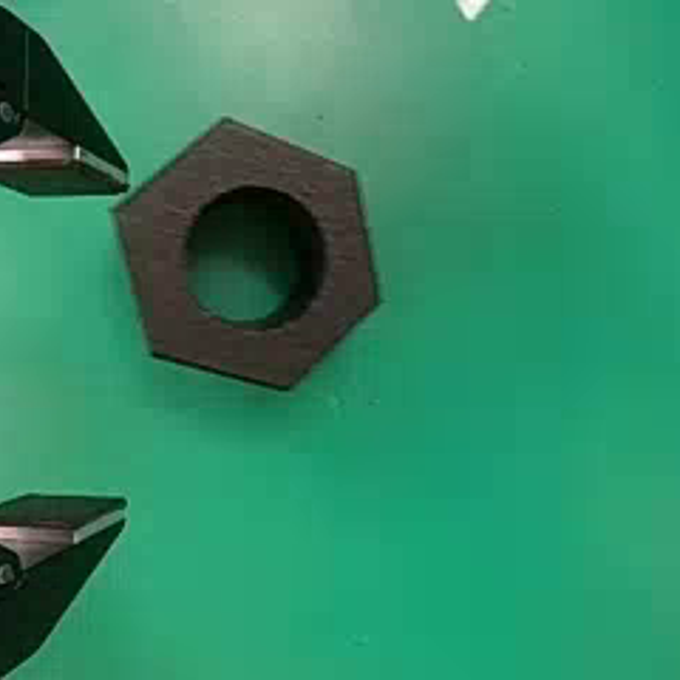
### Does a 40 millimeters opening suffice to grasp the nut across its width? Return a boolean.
false

